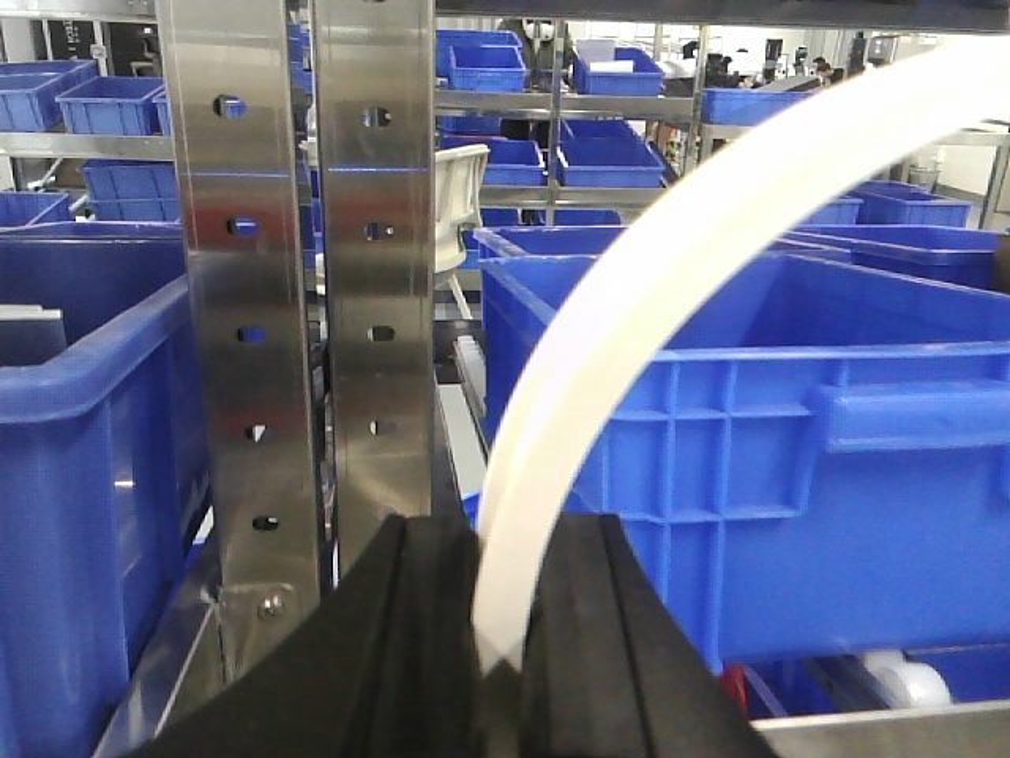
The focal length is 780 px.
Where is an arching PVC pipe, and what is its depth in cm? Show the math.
Position in the image: (632, 291)
Endpoints: (480, 546), (920, 54)
Size in the image = √((920 - 480)² + (546 - 54)²) = 660 px
Physical size ≈ 7.6 cm
Distance from the camera = focal length × physical size / size in the image = 780 × 7.6 / 660 = 9.0 cm
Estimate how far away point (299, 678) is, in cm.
7.4
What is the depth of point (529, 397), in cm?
9.6
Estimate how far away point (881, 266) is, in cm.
90.0
